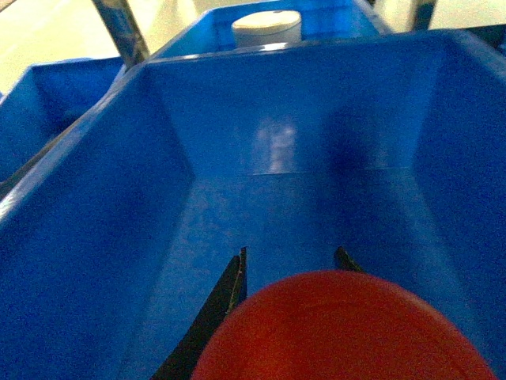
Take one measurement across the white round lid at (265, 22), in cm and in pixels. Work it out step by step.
Actual size ~ 14.1 cm
Edge pixels: (232, 25), (301, 20)
Size in pixels = sqrt((301 - 232)**2 + (25 - 20)**2) = 69 px
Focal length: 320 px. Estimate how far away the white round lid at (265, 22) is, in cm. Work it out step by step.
Depth = focal length * actual size / size in pixels = 320 * 14.1 / 69 = 65.4 cm
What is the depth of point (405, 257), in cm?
32.8
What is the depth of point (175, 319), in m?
0.313
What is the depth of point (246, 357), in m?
0.071
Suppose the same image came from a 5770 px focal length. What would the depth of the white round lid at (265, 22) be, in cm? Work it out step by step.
Depth = focal length * actual size / size in pixels = 5770 * 14.1 / 69 = 1179.1 cm
